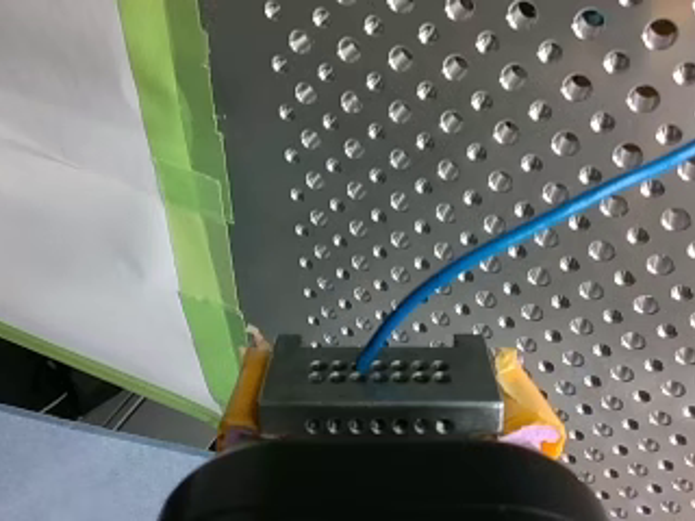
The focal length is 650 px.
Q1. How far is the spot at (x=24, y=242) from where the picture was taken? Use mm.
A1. 456 millimetres.

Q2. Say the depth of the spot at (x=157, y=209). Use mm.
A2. 349 millimetres.

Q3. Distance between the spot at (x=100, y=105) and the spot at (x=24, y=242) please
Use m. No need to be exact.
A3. 0.18 metres.

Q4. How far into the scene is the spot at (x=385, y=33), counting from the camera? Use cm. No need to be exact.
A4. 23 centimetres.

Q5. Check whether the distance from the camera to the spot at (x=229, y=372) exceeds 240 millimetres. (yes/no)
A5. Yes.

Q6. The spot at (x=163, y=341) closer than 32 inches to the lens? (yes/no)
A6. Yes.

